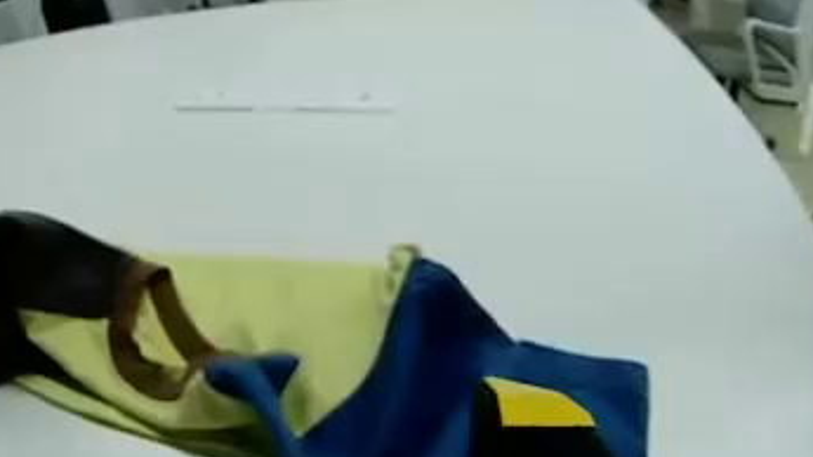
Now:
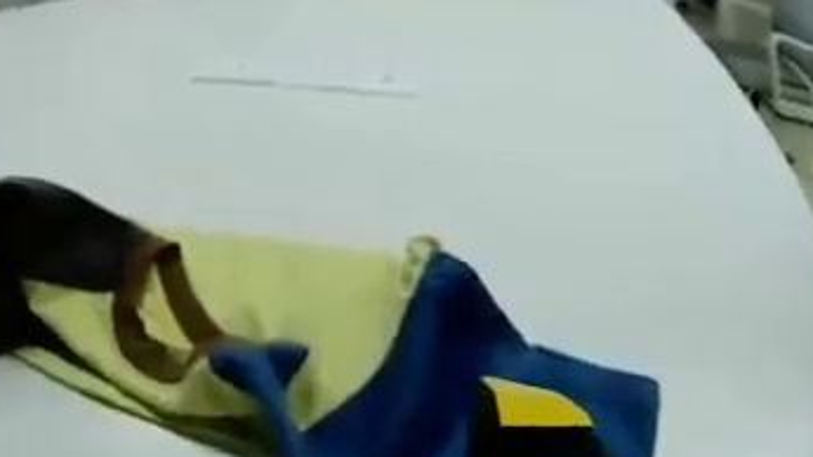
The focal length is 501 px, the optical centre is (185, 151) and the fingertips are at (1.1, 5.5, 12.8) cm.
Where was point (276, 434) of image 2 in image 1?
[274, 441]
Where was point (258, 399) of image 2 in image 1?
[253, 408]
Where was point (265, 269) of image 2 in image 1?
[256, 286]
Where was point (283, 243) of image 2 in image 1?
[273, 261]
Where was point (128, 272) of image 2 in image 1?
[121, 297]
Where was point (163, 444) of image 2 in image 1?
out of view
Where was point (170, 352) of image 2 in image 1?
[166, 371]
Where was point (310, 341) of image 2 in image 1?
[300, 351]
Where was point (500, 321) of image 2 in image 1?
[484, 320]
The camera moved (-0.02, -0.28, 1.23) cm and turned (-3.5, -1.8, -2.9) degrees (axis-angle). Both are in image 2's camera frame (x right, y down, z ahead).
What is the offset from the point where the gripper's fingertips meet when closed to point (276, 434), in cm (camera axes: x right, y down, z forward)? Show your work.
Same point in image 1: (274, 441)
Lens distortion: too large to triangulate
Depth ~ 18.0 cm
Right of the camera ~ 3.7 cm
Down from the camera ~ 11.6 cm
From the fingertips = (right, down, depth) - fingertips = (3.7, 11.6, 18.0) - (1.1, 5.5, 12.8) = (2.6, 6.1, 5.2) cm
Between the fingers? no
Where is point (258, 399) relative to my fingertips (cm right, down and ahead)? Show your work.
Same point in image 1: (253, 408)
Lens distortion: too large to triangulate
Depth ~ 19.2 cm
Right of the camera ~ 3.1 cm
Down from the camera ~ 10.5 cm
From the fingertips = (right, down, depth) - fingertips = (3.1, 10.5, 19.2) - (1.1, 5.5, 12.8) = (2.0, 5.0, 6.4) cm
Between the fingers? no
